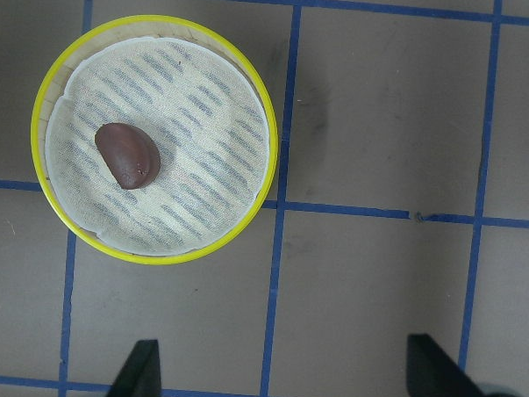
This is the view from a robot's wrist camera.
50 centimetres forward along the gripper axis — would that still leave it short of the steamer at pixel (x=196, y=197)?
nope
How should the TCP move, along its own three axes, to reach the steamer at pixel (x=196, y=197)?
left: 6.7 centimetres / up: 3.5 centimetres / forward: 24.9 centimetres
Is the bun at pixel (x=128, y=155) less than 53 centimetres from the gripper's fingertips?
yep
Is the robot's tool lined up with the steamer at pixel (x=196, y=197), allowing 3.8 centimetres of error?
nope
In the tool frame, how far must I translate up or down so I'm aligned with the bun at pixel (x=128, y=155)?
up: 7.7 centimetres
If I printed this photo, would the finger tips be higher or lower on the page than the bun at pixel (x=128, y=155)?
lower
